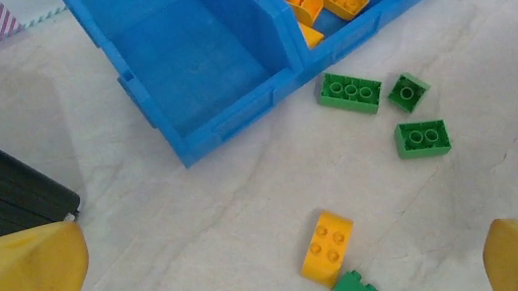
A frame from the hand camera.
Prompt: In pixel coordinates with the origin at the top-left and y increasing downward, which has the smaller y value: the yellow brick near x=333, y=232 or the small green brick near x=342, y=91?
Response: the small green brick

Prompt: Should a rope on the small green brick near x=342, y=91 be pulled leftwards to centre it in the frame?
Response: yes

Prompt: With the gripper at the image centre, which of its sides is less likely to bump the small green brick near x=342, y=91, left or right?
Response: left

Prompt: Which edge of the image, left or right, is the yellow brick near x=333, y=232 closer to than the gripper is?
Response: right

